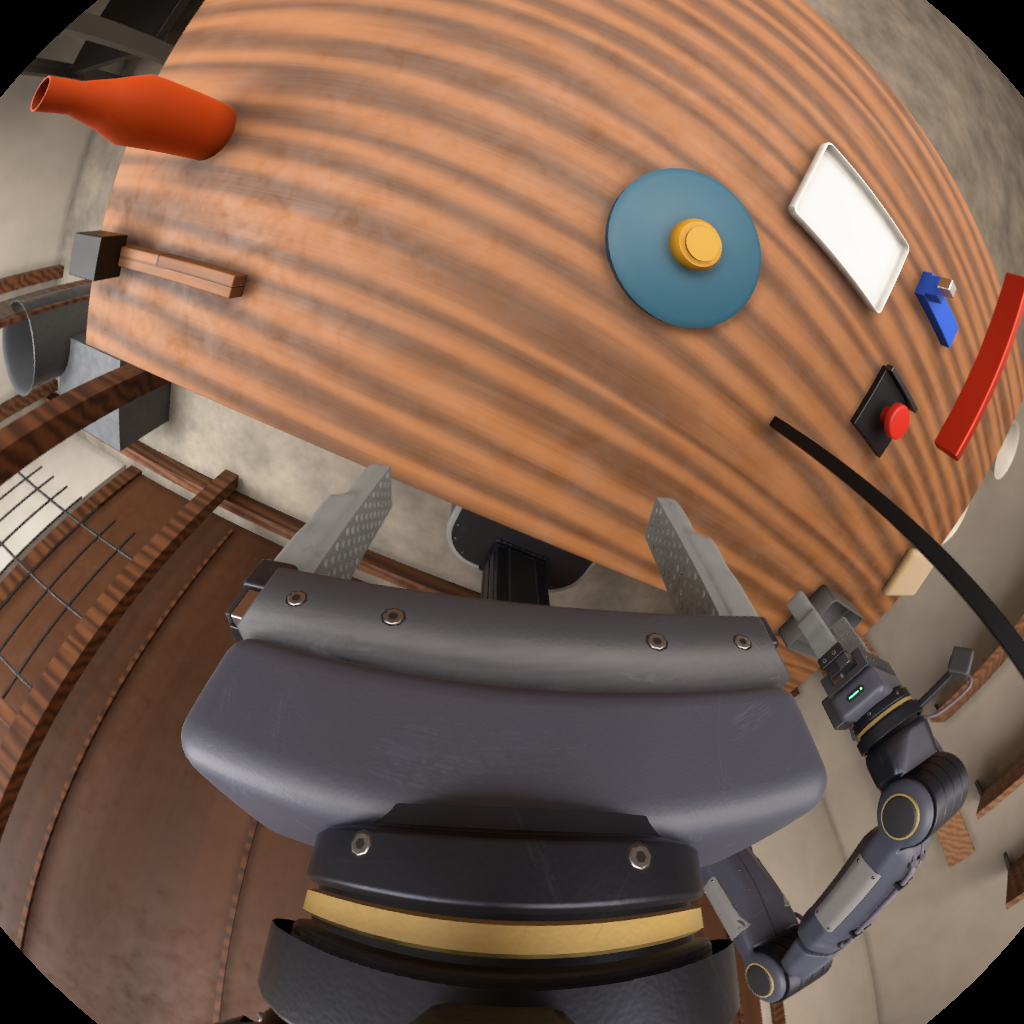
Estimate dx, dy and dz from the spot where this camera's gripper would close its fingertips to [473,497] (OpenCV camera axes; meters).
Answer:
(-0.052, -0.013, 0.325)

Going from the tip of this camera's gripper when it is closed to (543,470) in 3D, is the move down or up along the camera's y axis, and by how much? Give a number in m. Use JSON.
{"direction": "up", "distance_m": 0.045}

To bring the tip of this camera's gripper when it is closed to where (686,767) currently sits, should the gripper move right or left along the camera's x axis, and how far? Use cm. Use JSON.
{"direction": "right", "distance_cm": 2.2}

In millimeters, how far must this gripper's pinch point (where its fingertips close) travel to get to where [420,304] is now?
308

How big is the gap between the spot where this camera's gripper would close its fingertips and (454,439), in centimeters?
30.3

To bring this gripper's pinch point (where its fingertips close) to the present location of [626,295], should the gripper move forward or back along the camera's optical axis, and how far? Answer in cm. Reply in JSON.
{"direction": "forward", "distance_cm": 19.7}

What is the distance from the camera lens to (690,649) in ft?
0.23

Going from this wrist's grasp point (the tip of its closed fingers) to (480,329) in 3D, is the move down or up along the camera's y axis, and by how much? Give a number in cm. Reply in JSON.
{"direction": "up", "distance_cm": 18.5}

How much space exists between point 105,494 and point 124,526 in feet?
0.73

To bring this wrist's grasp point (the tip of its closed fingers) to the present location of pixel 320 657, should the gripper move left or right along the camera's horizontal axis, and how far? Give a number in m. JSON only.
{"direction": "left", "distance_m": 0.037}

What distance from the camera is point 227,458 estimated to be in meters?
1.28

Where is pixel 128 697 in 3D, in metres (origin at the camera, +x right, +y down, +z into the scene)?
(-1.140, 0.552, 0.689)

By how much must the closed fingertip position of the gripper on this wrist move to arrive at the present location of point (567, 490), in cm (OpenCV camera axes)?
(6.4, -2.2, 32.1)

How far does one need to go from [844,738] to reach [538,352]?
307.7 cm

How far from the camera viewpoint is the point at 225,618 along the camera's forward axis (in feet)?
3.63

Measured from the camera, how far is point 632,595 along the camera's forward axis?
5.429 ft

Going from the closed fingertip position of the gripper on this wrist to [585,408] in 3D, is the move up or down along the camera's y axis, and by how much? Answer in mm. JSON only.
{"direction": "up", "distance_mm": 111}

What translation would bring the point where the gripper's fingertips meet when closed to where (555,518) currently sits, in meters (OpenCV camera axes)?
(0.051, 0.013, 0.343)

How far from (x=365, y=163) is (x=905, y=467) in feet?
3.01

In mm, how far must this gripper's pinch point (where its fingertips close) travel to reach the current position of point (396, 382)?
312
